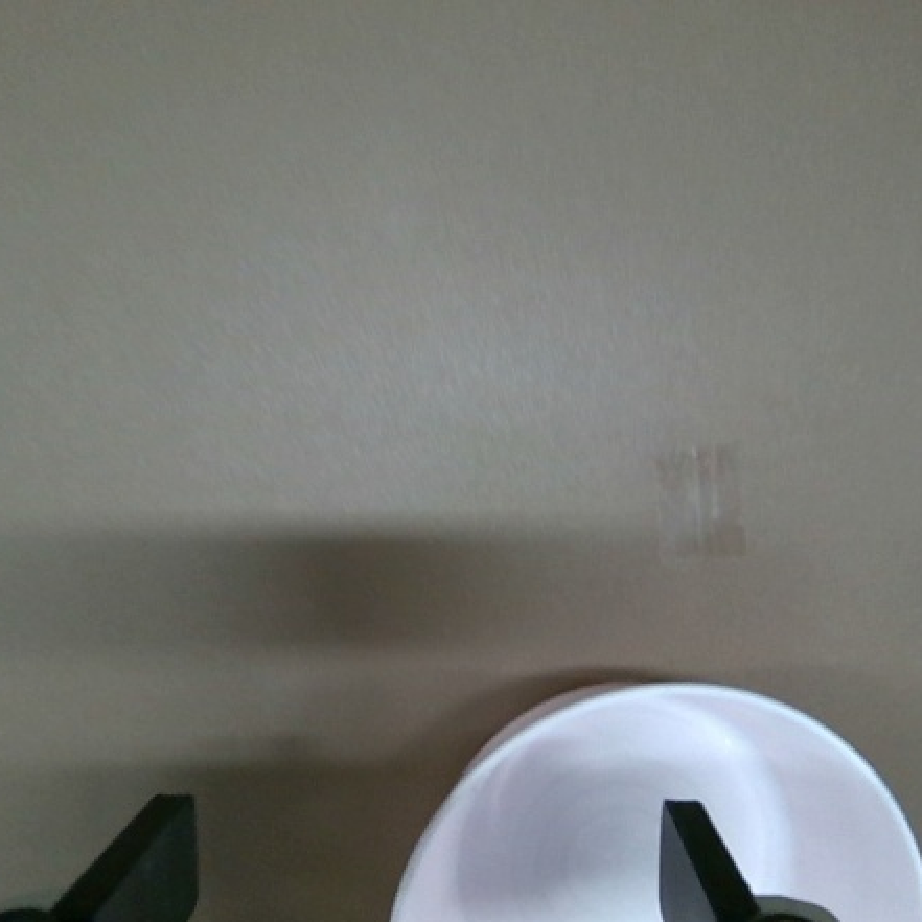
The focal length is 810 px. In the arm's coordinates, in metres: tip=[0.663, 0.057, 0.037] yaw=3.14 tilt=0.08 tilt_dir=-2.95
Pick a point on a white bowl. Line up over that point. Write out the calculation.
White bowl: pixel (527, 900)
Going straight down, the gripper lands at: (427, 736)
Error right in the image ≈ 0.025 m
Error up in the image ≈ -0.045 m
Image right, in the arm's axes = (cos(yaw), sin(yaw)) = (cos(3.14), sin(3.14)) = (-1.000, 0.002)
Image up, in the arm's axes = (-sin(yaw), cos(yaw)) = (-0.002, -1.000)
Move = error right × image right + error up × image up = 0.025 × (-1.000, 0.002) + (-0.045) × (-0.002, -1.000) = (-0.025, 0.045) m
Goal = tip + move = (0.663, 0.057) + (-0.025, 0.045) = (0.638, 0.102) m
Distance to move = √((-0.025)² + 0.045²) = 0.051 m
Lined up before moving (within 0.02 m)? 0.051 ≥ 0.02, so no
